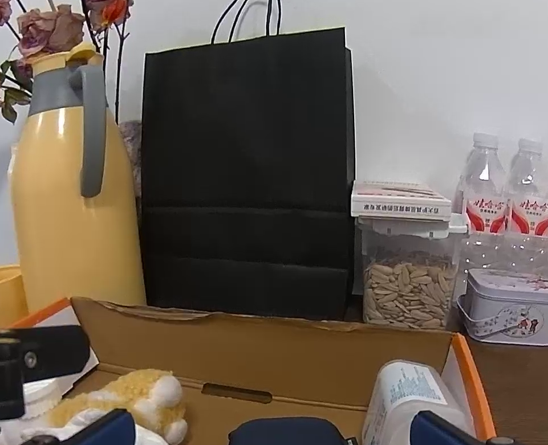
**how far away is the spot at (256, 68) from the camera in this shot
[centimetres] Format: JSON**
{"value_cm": 45.7}

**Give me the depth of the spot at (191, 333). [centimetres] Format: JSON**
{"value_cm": 31.9}

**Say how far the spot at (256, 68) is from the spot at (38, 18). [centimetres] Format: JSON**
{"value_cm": 26.1}

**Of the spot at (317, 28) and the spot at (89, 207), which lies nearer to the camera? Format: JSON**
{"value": "spot at (89, 207)"}

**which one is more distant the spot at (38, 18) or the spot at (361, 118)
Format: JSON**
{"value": "spot at (361, 118)"}

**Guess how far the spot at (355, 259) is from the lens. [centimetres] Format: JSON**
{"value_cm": 46.9}

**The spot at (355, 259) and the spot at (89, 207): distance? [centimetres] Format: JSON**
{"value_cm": 28.7}

